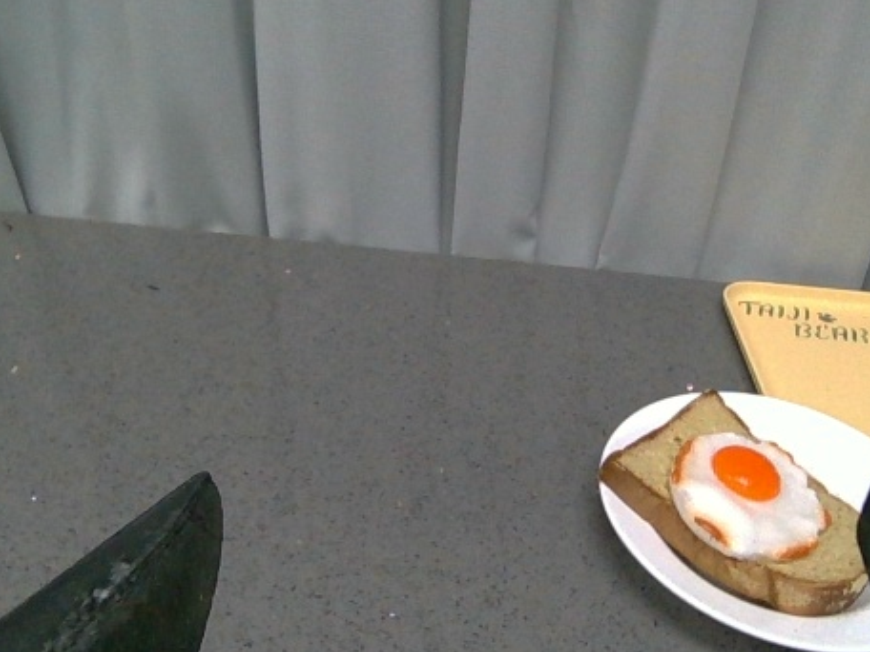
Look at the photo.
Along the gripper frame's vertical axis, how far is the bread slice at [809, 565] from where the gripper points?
22.4 centimeters down
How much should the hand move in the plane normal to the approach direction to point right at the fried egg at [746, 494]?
14.6 centimeters right, 20.7 centimeters down
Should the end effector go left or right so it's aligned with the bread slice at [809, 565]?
Right
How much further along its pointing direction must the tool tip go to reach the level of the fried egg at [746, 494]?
About 24.8 centimeters
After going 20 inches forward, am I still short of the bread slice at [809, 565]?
No
